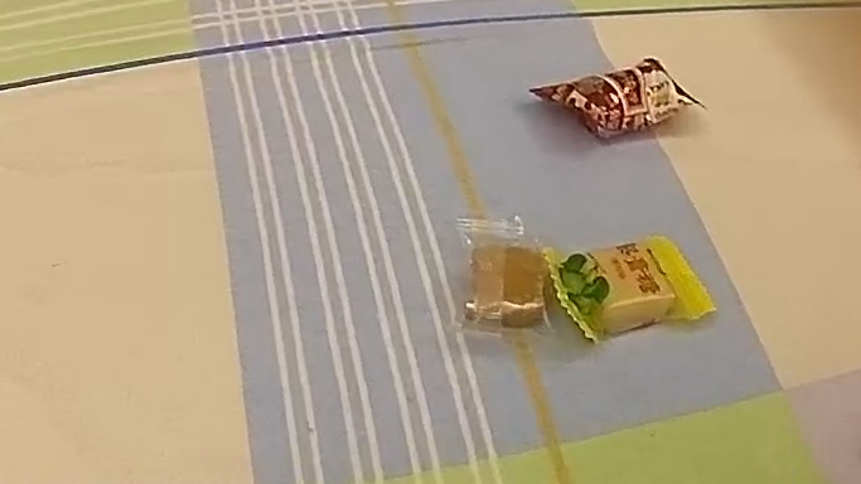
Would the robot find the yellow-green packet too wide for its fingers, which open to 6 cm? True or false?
False.
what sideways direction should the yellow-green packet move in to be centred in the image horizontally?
Left.
